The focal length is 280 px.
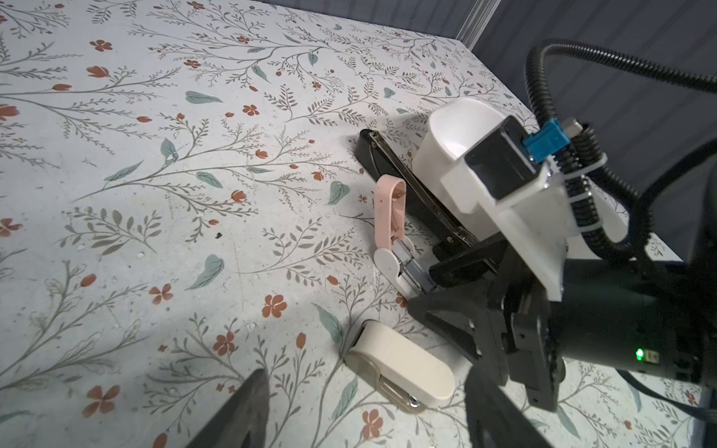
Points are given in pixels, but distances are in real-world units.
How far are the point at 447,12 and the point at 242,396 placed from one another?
83.9cm

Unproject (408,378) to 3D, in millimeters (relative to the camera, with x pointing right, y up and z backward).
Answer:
(30, -86, -169)

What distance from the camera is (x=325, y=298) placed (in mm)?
217

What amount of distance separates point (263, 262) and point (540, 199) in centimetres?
18.5

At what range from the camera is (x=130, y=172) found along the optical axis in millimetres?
218

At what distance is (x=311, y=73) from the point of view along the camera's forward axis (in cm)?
38.2

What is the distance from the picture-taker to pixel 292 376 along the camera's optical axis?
7.17 inches

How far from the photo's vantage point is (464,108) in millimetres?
355

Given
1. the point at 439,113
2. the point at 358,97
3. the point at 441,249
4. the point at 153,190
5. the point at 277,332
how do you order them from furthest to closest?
the point at 358,97 → the point at 439,113 → the point at 441,249 → the point at 153,190 → the point at 277,332

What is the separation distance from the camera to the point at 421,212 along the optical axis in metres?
0.282

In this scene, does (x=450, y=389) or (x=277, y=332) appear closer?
(x=450, y=389)

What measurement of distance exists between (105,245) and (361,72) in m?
0.378

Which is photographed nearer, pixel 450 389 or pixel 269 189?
pixel 450 389

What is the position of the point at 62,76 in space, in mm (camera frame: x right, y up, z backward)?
(-246, 115, -242)

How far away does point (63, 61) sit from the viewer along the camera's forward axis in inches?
9.88

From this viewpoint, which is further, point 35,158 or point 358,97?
point 358,97

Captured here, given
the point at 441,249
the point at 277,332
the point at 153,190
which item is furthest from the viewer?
the point at 441,249

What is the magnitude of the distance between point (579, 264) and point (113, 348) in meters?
0.268

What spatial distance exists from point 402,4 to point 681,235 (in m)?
0.698

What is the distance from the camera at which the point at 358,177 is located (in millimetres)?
303

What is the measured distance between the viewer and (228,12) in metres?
0.390

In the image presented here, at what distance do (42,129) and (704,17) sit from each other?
2.829ft

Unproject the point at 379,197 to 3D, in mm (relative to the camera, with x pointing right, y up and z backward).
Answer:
(16, 19, -214)
